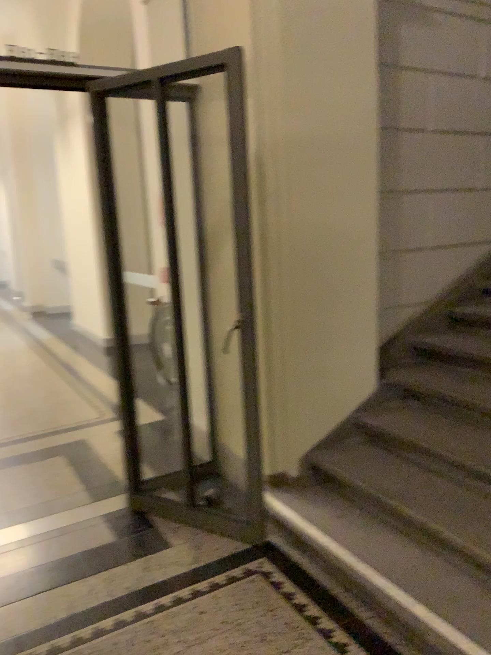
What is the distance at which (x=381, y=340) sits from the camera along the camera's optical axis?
132 inches

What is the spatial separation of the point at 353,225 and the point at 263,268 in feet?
1.78

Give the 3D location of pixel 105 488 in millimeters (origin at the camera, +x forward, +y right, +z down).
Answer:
(3117, -806, 928)

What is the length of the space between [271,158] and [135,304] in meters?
2.72

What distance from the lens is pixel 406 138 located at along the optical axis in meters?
3.25

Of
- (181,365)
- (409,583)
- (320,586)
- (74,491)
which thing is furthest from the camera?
(74,491)

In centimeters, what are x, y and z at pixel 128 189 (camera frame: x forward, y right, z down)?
(473, -102, -118)

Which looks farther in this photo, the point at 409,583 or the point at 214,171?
the point at 214,171

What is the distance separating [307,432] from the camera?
9.14 feet

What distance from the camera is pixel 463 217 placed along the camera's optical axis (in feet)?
11.9

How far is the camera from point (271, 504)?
260 centimetres

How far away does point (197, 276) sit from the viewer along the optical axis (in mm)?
3172

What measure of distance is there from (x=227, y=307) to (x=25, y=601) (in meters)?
1.53

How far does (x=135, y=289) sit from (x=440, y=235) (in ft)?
8.53

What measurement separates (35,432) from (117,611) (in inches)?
86.1

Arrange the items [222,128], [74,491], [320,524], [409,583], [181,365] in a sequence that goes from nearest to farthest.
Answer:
1. [409,583]
2. [320,524]
3. [181,365]
4. [222,128]
5. [74,491]

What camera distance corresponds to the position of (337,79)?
2562mm

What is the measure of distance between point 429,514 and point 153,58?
3.18m

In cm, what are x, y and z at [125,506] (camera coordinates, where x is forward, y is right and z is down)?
(290, -64, 96)

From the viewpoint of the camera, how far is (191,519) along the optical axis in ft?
8.87

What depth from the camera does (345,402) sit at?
114 inches

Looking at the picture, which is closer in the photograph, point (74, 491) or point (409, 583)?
point (409, 583)

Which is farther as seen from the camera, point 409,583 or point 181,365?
point 181,365
